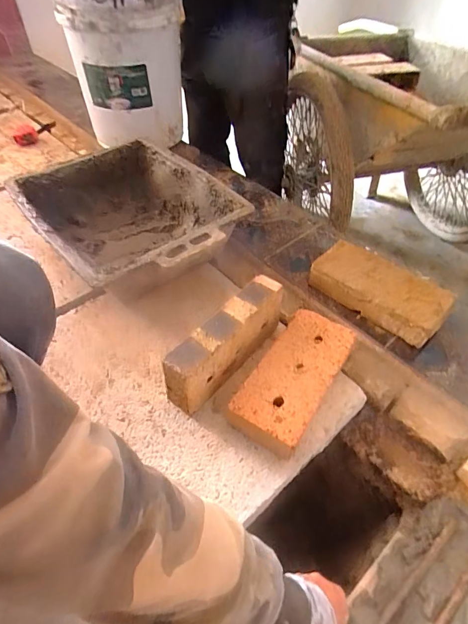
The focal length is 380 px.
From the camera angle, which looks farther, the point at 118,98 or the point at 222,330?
the point at 118,98

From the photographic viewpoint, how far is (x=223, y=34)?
3.513 feet

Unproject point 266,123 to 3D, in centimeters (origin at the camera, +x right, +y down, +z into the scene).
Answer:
(12.6, -73.1, 146.4)

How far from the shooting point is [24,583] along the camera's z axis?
21.1 cm

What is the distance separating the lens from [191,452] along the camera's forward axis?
54.9cm

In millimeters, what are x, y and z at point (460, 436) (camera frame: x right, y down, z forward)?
(350, 192, 581)

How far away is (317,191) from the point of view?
1.394 m

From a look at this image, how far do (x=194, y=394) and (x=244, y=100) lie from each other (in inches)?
47.20

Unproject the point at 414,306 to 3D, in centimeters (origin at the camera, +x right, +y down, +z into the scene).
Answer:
(30.8, -1.0, 64.2)

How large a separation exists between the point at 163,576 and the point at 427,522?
0.444 meters

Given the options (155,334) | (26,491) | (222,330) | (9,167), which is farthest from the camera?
(9,167)

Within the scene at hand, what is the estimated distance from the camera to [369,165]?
121.4 centimetres

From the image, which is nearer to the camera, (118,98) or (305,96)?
(118,98)

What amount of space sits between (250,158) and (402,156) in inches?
26.26

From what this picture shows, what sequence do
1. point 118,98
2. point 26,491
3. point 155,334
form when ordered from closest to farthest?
1. point 26,491
2. point 155,334
3. point 118,98

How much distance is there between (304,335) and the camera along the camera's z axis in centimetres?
62.8

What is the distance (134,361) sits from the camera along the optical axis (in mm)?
656

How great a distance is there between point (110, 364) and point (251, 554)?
413 mm

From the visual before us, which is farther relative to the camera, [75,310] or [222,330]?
[75,310]

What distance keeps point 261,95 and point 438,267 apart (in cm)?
109.0

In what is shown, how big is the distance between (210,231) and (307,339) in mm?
259

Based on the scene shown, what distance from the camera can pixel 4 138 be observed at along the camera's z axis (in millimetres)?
1192

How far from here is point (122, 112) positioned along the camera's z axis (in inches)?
39.55
